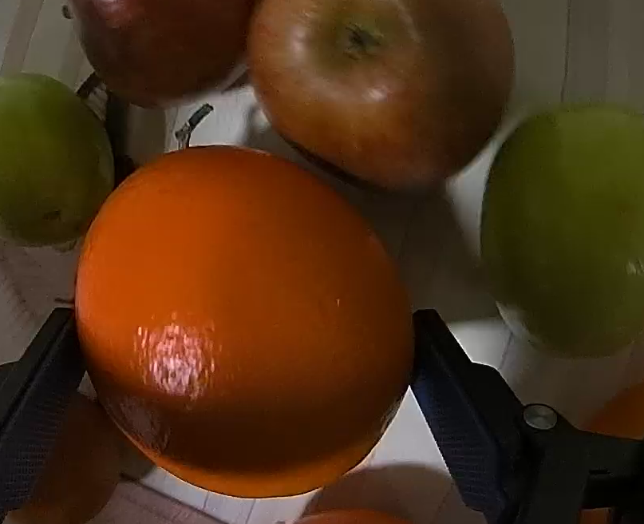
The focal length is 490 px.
Given the point at column 191, row 240 and the point at column 427, row 274, the farther one from the lens is the point at column 427, row 274.
A string stretched from the point at column 77, row 164 to the point at column 56, row 238 would measure 0.024 metres.
Behind the point at column 203, row 9, at a greater camera distance, sits the point at column 56, row 238, by 0.031 metres.
From where the picture was taken, the point at column 77, row 164 is about 0.124 metres away.
Of the point at column 270, row 423 and the point at column 422, row 459, the more distant from the viewpoint is the point at column 422, row 459.
The segment joining the point at column 270, row 423 and the point at column 203, row 9 has a length of 0.089 metres.
The point at column 422, row 459 lies at a distance from the point at column 427, row 274 of about 0.055 metres.
